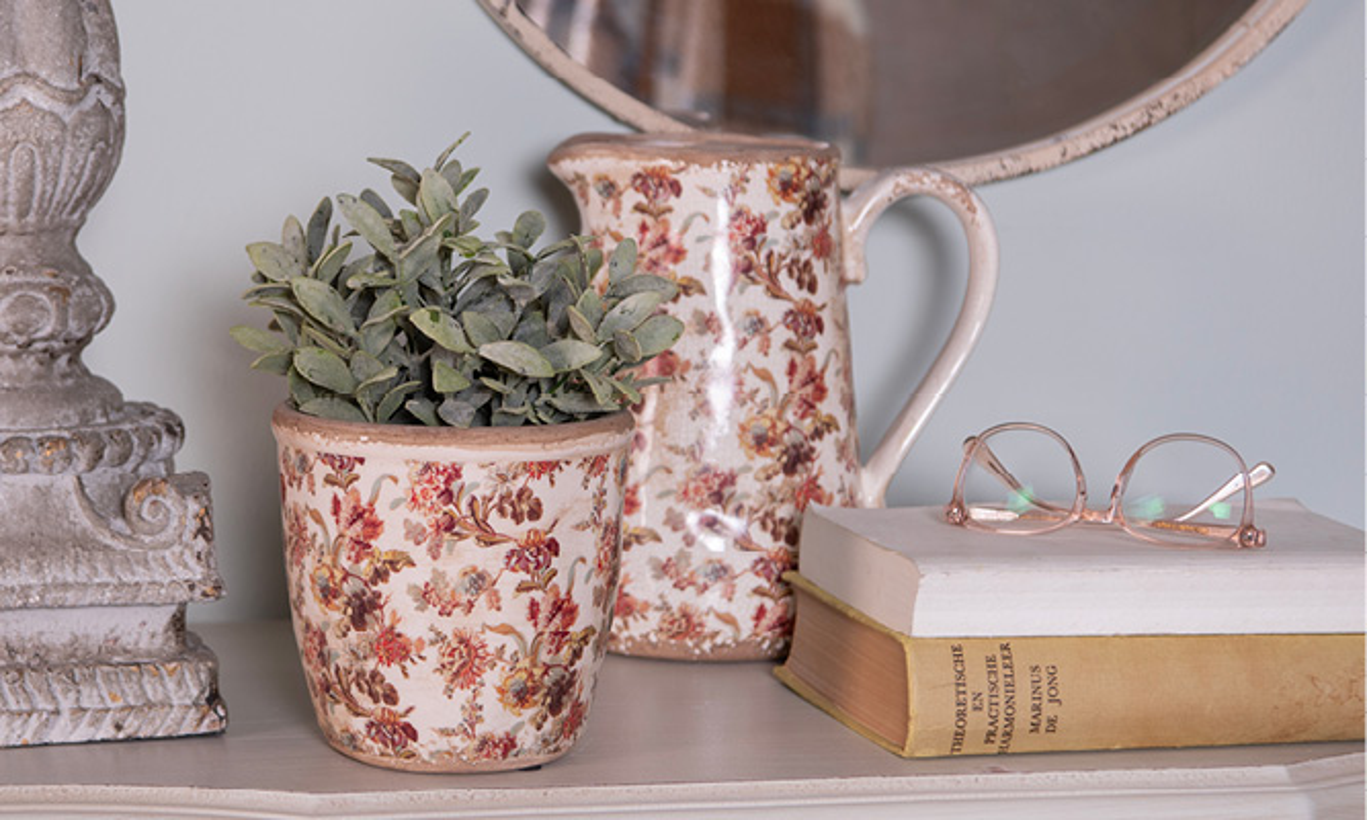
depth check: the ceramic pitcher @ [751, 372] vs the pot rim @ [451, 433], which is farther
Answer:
The ceramic pitcher
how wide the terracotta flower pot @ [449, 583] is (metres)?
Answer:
0.133 metres
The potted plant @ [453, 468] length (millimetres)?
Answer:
244 millimetres
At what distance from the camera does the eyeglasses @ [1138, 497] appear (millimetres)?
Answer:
1326 millimetres
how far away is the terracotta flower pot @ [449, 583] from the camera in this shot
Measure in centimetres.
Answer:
92.0 centimetres
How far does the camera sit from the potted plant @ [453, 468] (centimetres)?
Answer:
91.3 centimetres
